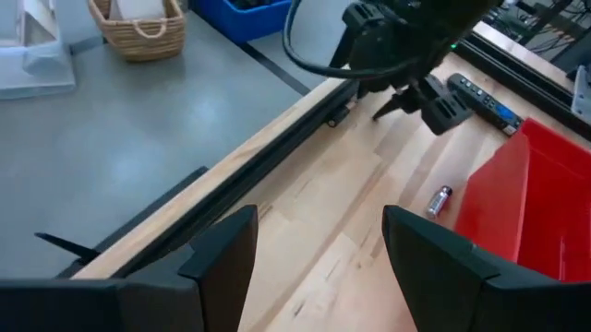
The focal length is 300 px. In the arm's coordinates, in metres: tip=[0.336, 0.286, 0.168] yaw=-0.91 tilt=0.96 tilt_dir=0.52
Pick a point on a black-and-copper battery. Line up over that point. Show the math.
Black-and-copper battery: pixel (441, 195)
Where the gripper would land: (268, 305)
Offset right in the image ≈ 0.194 m
Offset up in the image ≈ 0.126 m
Image right, in the arm's axes = (cos(yaw), sin(yaw)) = (cos(-0.91), sin(-0.91)) = (0.614, -0.790)
Image up, in the arm's axes = (-sin(yaw), cos(yaw)) = (0.790, 0.614)
Move = offset right × image right + offset up × image up = 0.194 × (0.614, -0.790) + 0.126 × (0.790, 0.614) = (0.219, -0.076) m
Goal = tip + move = (0.336, 0.286) + (0.219, -0.076) = (0.555, 0.210) m
Distance to move = √(0.219² + (-0.076)²) = 0.232 m
Lined up to begin with (within 0.02 m)? 0.232 ≥ 0.02, so no
